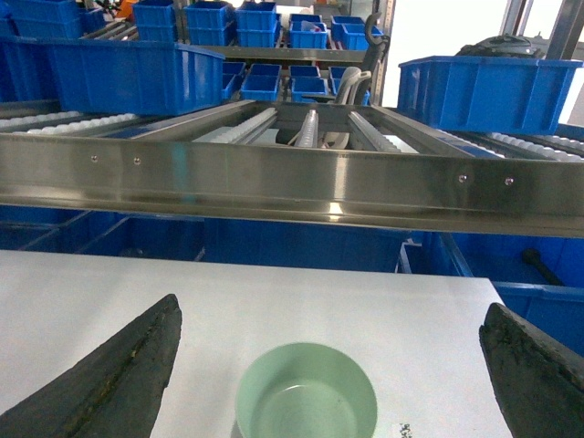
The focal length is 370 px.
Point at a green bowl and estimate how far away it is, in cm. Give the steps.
Location: (306, 391)
Endpoints: (237, 390), (373, 390)
Span in the image = 373 − 237 = 136 px
True span ≈ 12.3 cm
Distance = focal length × true span ÷ span in the image = 370 × 12.3 ÷ 136 = 33.5 cm
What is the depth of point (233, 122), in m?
1.100
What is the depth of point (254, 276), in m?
0.531
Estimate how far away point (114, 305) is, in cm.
46.8
